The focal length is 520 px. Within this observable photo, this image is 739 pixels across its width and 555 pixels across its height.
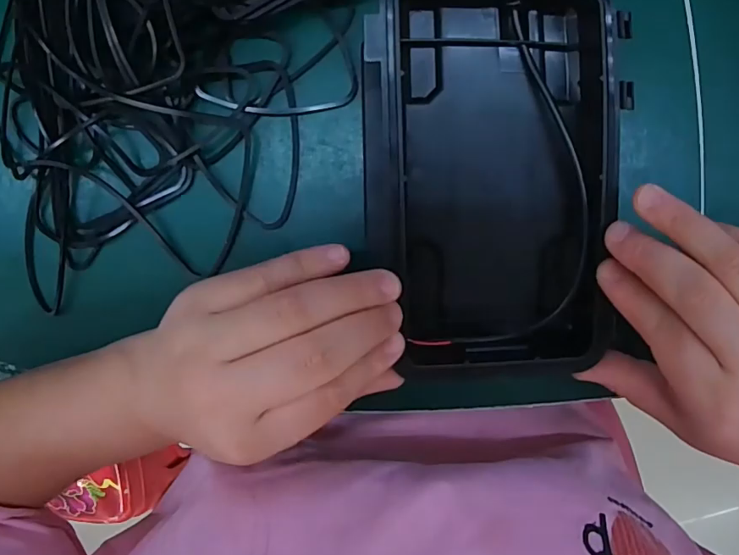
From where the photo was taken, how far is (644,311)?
188mm

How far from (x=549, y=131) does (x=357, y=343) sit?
136 millimetres

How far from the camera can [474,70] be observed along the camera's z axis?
8.71 inches

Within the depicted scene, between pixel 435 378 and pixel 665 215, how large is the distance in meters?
0.123

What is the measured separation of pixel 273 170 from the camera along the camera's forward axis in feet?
0.857

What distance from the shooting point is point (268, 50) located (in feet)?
0.822

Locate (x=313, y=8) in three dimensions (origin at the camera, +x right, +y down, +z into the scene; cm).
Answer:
(-3.0, -14.0, 24.5)

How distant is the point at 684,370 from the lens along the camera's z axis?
176 millimetres

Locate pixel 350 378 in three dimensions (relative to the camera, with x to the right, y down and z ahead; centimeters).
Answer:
(-0.7, 3.9, 19.9)

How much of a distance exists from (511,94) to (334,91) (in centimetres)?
8.9

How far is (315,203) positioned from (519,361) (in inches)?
5.03

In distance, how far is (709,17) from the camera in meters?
0.233

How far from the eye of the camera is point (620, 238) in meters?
0.198

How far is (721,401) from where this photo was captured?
167 millimetres

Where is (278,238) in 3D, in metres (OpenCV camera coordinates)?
(-0.048, -0.020, 0.268)

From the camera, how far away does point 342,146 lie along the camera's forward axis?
258 mm
